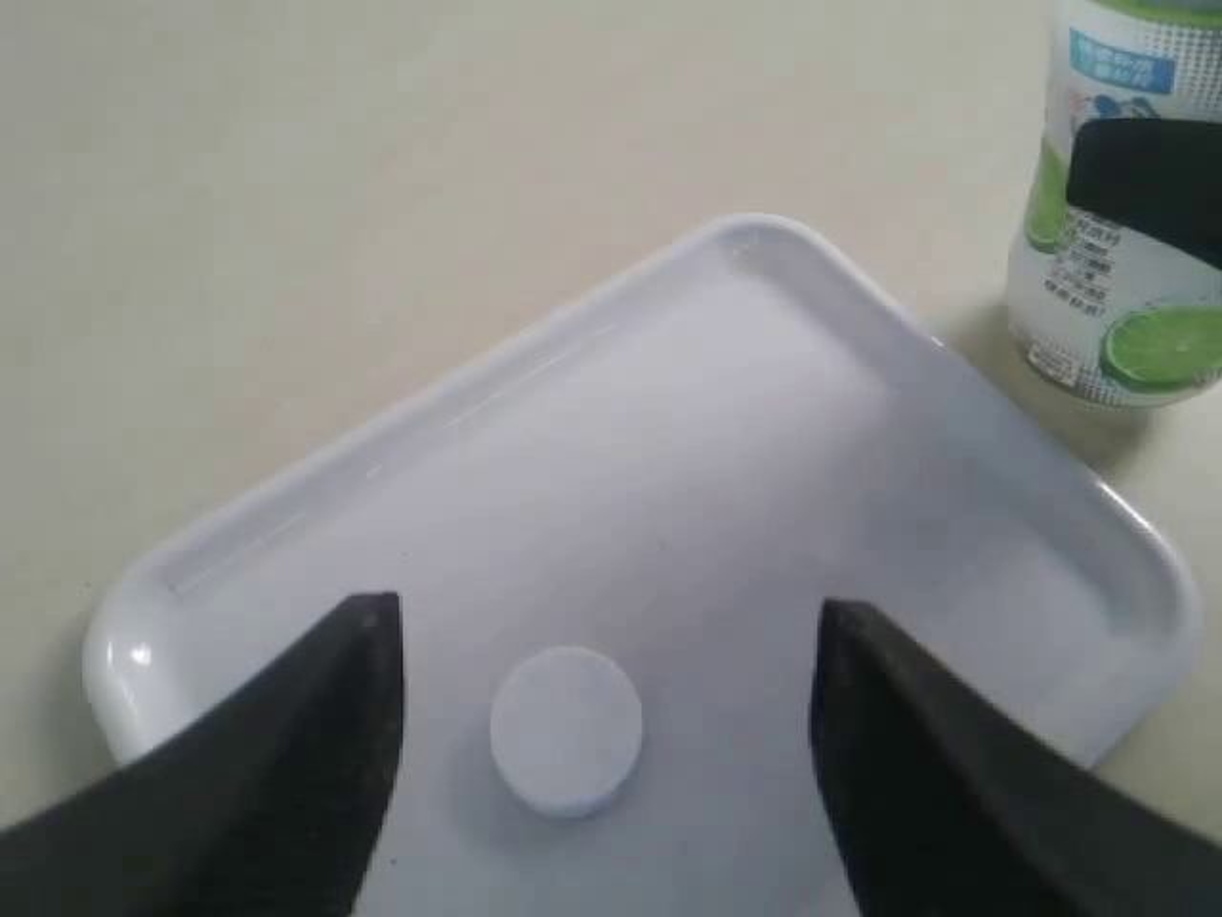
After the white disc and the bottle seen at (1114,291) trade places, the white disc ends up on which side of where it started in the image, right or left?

Right.

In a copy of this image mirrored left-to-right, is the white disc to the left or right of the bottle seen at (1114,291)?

Right.

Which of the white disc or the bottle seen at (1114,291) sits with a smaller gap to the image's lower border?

The white disc.

